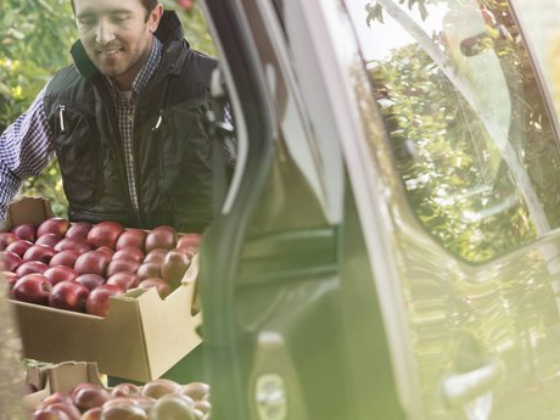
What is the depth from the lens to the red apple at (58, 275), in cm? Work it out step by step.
Edges: (46, 278), (74, 270)
Real size across the line of sight ≈ 6.3 cm
Size in pixels = sqrt((74 - 46)^2 + (278 - 270)^2) = 29 px
Focal length ≈ 1290 px
Depth = focal length * real size / size in pixels = 1290 * 6.3 / 29 = 280.2 cm
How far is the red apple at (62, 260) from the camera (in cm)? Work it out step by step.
Edges: (48, 264), (81, 253)
Real size across the line of sight ≈ 7.8 cm
Size in pixels = sqrt((81 - 48)^2 + (264 - 253)^2) = 35 px
Depth = focal length * real size / size in pixels = 1290 * 7.8 / 35 = 287.5 cm
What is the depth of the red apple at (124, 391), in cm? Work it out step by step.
Edges: (111, 389), (140, 390)
Real size across the line of sight ≈ 5.6 cm
Size in pixels = sqrt((140 - 111)^2 + (390 - 389)^2) = 29 px
Depth = focal length * real size / size in pixels = 1290 * 5.6 / 29 = 249.1 cm
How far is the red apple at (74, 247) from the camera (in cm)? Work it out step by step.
Edges: (55, 245), (91, 249)
Real size across the line of sight ≈ 8.3 cm
Size in pixels = sqrt((91 - 55)^2 + (249 - 245)^2) = 36 px
Depth = focal length * real size / size in pixels = 1290 * 8.3 / 36 = 297.4 cm
